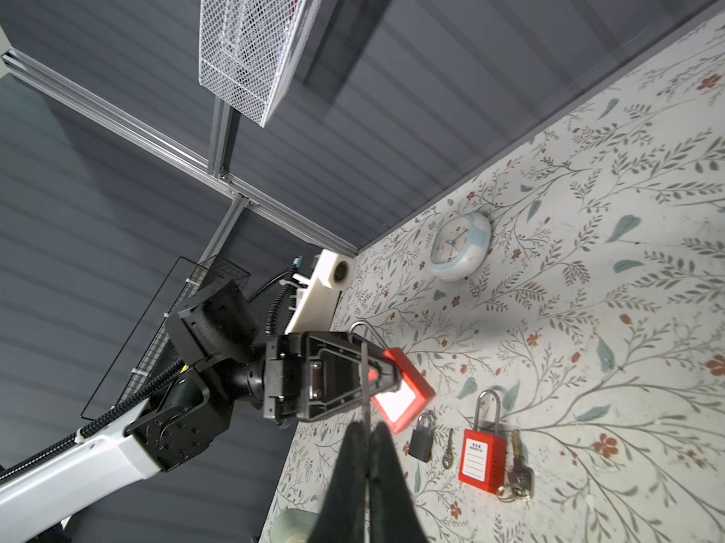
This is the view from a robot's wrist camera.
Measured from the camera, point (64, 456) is 31 cm away.
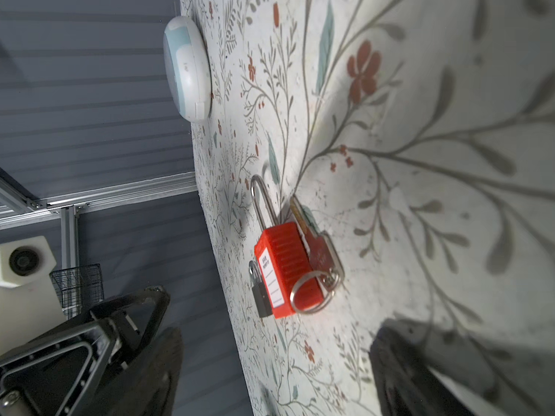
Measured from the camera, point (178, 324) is 70 cm away.
